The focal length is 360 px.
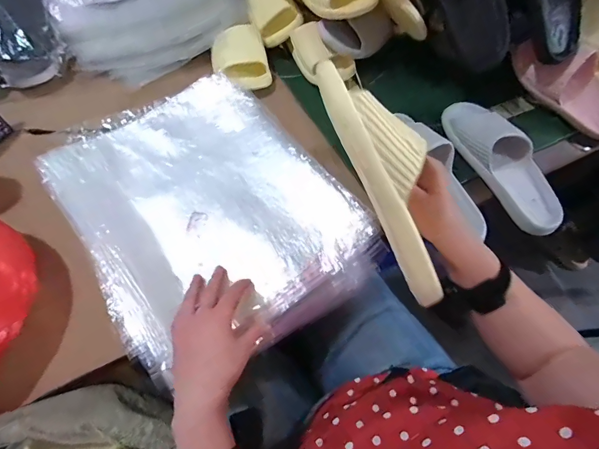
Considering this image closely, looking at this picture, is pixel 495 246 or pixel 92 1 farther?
pixel 495 246

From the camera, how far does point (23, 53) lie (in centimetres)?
62.3

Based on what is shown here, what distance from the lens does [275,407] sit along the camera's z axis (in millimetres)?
530

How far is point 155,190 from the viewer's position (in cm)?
53.9

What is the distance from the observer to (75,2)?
2.320 ft

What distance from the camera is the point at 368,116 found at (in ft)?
0.977

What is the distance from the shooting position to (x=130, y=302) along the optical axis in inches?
18.05

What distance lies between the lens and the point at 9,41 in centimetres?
62.2

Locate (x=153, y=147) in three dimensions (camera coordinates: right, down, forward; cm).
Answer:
(-22.9, -12.1, 57.9)

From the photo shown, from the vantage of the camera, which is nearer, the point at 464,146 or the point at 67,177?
the point at 67,177

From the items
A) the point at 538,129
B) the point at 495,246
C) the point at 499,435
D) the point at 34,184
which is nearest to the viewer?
the point at 499,435

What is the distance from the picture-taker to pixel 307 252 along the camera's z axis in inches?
19.18

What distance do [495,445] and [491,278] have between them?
172 millimetres

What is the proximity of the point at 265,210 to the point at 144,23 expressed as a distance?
0.505 m

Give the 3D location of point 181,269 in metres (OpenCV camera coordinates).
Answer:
(-0.154, 0.059, 0.483)

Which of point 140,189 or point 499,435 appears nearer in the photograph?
point 499,435

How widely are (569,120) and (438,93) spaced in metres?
0.260

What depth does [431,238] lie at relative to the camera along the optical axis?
1.270 ft

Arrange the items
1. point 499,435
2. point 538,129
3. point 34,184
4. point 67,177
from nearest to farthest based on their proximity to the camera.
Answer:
point 499,435, point 67,177, point 34,184, point 538,129

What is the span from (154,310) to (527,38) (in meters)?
0.735

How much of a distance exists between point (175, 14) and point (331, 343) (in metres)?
0.698

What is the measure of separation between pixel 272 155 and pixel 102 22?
47.2cm

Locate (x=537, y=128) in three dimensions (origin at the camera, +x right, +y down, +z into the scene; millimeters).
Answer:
(511, -206, 754)
